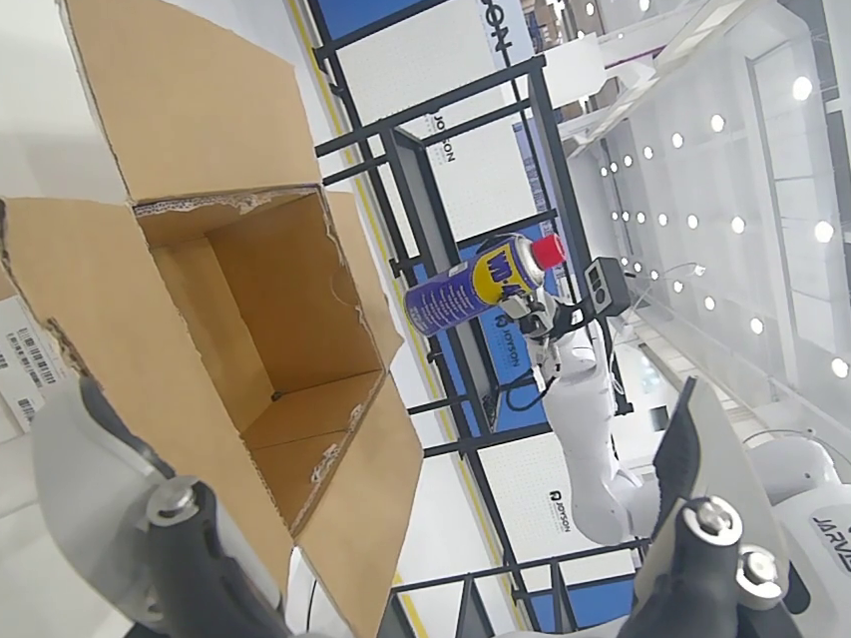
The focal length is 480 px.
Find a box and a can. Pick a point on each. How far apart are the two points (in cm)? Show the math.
Box: pixel (226, 312), depth ≈ 55.7 cm
Can: pixel (510, 268), depth ≈ 51.8 cm
Difference in the image plane ≈ 33.0 cm
Depth difference = 55.7 − 51.8 = 3.9 cm
Straight-line distance = √(difference in the image plane² + depth difference²) = √(33.0² + 3.9²) = 33.2 cm
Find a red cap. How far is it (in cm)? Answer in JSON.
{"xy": [550, 254], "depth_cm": 51.6}
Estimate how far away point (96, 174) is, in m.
0.427
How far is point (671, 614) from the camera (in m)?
0.067
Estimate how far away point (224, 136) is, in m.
0.349
